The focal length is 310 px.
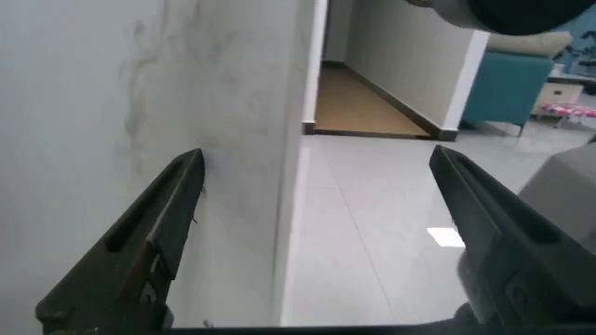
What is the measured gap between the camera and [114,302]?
6.2cm

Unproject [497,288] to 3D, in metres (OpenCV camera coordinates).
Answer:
(0.056, 0.033, 0.084)

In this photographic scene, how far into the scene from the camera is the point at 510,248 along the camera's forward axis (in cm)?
7.7

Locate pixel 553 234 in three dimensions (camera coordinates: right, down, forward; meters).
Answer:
(0.065, 0.016, 0.076)

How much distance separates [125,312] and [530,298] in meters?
0.09

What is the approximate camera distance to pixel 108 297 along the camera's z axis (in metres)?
0.06

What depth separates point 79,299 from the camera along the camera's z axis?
0.06 metres

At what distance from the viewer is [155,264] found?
81 mm

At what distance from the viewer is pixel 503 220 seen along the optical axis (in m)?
0.08

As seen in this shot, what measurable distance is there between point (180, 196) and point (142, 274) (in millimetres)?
30

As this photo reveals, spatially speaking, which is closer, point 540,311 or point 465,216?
point 540,311

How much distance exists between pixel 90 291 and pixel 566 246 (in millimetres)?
110

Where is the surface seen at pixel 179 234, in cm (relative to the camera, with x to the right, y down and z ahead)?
(-3.9, 2.1, 9.9)

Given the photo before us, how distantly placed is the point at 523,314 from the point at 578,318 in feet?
0.05

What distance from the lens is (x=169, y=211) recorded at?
0.09 metres

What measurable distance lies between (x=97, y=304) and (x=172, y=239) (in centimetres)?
3.2

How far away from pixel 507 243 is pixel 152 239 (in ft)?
0.31

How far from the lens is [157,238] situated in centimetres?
8.1

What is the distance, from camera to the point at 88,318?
0.194 ft
